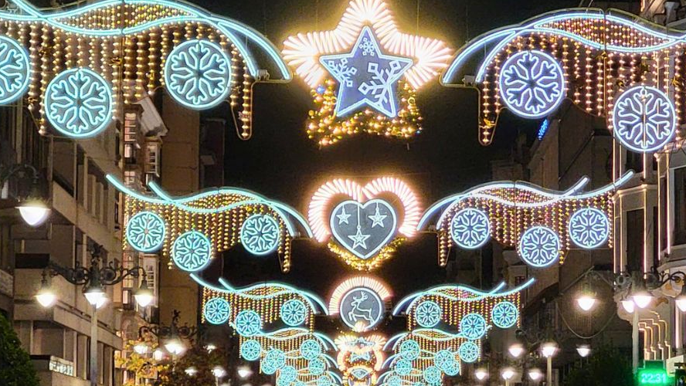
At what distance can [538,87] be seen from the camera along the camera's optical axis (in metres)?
25.2

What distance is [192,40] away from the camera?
80.3ft

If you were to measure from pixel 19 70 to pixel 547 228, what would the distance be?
19813 mm

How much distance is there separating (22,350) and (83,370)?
1740 inches

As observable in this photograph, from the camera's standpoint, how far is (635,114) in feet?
87.6

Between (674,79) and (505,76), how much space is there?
3180 mm

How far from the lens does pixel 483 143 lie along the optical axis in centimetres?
2782

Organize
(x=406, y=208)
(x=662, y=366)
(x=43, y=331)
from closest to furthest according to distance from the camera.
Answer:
(x=406, y=208) → (x=662, y=366) → (x=43, y=331)

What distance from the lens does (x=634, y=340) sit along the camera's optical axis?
51333 mm

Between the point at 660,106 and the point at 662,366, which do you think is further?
the point at 662,366

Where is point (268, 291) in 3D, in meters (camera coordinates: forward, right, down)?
(69.93, -2.88, 3.80)

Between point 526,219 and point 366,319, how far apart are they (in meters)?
6.09

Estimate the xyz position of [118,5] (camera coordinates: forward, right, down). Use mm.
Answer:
(26099, -3227, -2705)

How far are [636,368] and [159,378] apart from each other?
64.5 feet

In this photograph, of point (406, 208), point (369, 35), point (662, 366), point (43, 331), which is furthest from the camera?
point (43, 331)

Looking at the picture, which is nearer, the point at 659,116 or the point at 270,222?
the point at 659,116

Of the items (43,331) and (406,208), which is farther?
(43,331)

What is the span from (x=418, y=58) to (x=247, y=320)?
3856 cm

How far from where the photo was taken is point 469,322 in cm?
6776

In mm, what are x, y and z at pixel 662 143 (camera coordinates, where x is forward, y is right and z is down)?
(26727, 4715, -735)

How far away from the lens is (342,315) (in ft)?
159

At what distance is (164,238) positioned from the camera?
41.6 meters

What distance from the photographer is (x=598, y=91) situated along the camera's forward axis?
88.2ft
